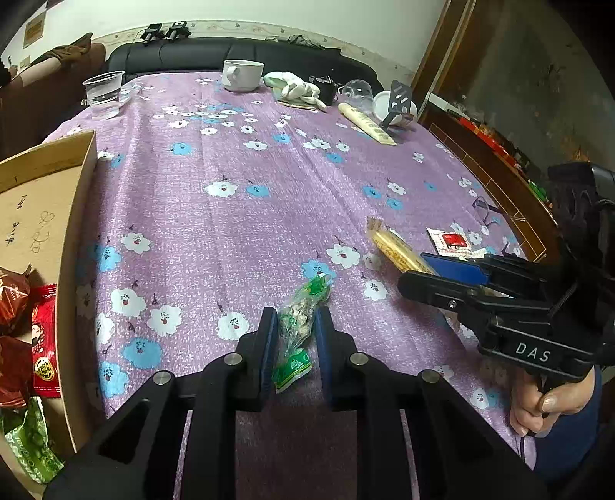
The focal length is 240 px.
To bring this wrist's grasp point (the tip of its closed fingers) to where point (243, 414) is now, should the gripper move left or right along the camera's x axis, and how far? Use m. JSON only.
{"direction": "left", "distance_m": 0.026}

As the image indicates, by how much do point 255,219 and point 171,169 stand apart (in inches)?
4.12

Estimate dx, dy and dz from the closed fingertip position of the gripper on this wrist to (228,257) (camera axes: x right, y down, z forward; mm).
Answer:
(-45, -32, 25)

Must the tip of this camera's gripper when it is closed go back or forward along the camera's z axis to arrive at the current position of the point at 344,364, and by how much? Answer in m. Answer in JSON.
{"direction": "back", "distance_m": 0.052}

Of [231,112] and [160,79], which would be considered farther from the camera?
[160,79]

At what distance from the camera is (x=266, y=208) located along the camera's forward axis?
19.5 centimetres

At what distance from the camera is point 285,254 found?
17.0cm

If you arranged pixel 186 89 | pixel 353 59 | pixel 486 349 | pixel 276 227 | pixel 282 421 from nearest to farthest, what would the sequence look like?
pixel 486 349 → pixel 282 421 → pixel 276 227 → pixel 186 89 → pixel 353 59

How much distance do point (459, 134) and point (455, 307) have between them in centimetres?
127.8

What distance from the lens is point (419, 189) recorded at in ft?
0.993

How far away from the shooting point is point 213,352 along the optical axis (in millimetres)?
114

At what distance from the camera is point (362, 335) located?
0.472 feet

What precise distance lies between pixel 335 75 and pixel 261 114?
1.292 m

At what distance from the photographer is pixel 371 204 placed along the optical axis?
9.48 inches

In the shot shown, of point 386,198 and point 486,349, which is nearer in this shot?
point 486,349

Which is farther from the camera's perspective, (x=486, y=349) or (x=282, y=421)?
(x=282, y=421)

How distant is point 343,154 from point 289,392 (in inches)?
11.44

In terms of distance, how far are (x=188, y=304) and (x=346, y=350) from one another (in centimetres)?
9.3

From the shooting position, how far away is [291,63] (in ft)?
3.581

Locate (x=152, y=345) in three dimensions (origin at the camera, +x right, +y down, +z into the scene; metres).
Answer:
(-0.076, 0.049, 0.102)

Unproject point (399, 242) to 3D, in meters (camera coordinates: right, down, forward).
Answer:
(0.071, -0.006, 0.151)

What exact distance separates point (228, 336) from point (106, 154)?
0.814 feet

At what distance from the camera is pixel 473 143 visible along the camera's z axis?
2.671 ft

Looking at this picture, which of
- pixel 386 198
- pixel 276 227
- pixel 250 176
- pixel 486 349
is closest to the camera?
pixel 486 349

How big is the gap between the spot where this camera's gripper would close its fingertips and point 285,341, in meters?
0.019

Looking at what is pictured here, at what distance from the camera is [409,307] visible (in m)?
0.167

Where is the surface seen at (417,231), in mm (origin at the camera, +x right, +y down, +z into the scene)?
(134, -23, 236)
